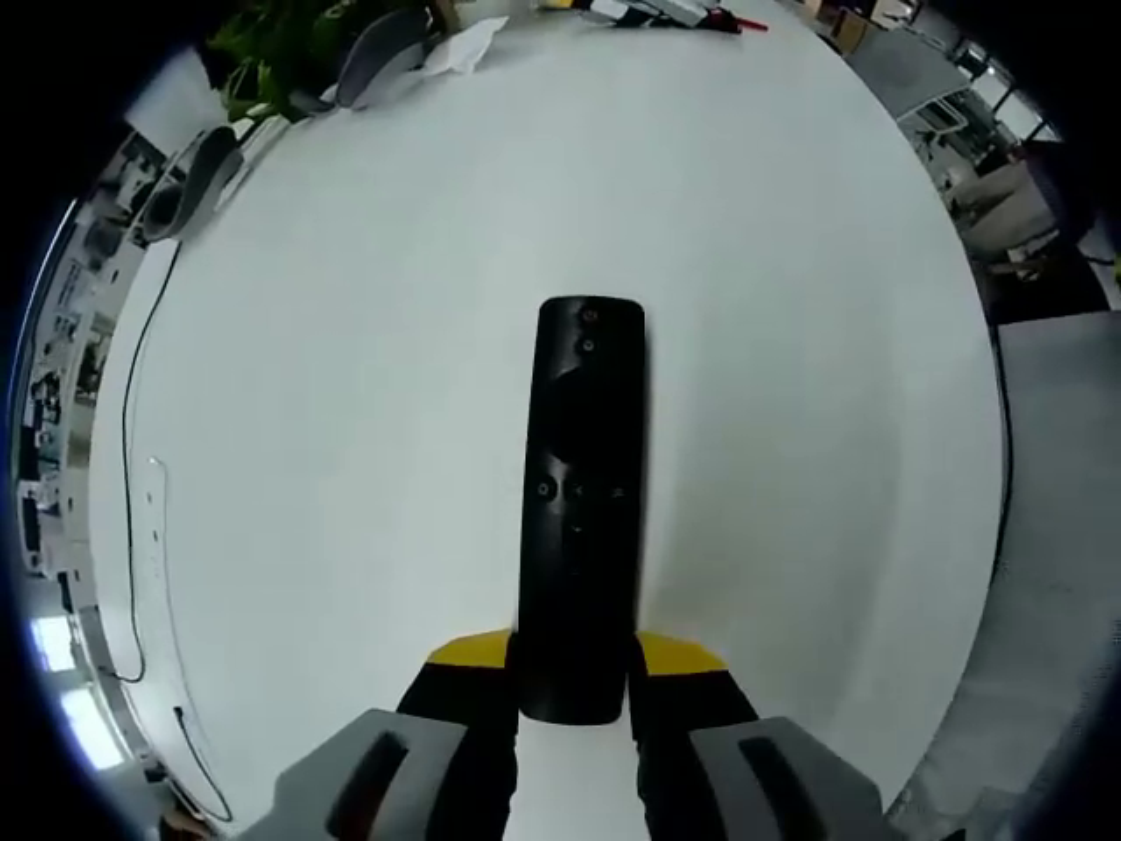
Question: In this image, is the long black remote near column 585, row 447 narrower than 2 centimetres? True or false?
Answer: false

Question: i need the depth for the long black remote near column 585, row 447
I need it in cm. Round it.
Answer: Roughly 11 centimetres.

